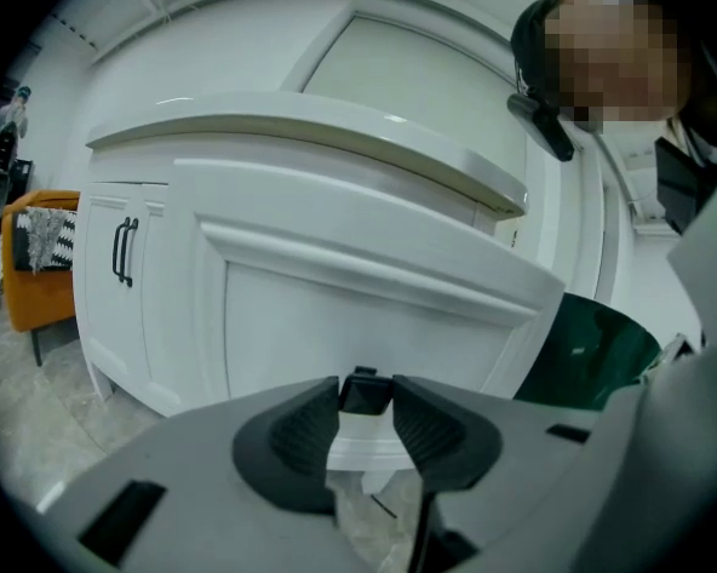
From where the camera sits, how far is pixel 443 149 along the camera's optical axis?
0.193m

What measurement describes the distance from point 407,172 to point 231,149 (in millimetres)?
263

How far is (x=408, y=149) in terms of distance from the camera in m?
0.192

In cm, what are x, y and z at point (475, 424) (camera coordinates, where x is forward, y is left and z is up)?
(4.1, -3.5, -4.2)

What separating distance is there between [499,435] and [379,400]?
0.240 feet

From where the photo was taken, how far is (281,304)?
11.6 cm

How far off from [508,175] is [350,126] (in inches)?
9.44

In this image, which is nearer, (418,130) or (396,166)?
(418,130)

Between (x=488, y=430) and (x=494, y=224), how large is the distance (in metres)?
0.327

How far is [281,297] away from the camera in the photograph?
115mm

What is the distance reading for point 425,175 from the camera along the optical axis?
0.233m

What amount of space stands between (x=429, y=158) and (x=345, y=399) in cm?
26.8

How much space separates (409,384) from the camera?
85 millimetres

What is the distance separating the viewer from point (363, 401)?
3.76 inches

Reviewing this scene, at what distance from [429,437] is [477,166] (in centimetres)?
30.3

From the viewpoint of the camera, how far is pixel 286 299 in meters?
0.116

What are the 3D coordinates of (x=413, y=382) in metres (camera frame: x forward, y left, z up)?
(0.086, -0.028, -0.050)

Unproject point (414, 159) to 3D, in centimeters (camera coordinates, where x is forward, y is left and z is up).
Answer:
(20.6, -7.2, 16.8)

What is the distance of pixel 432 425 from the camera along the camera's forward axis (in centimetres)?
5.8
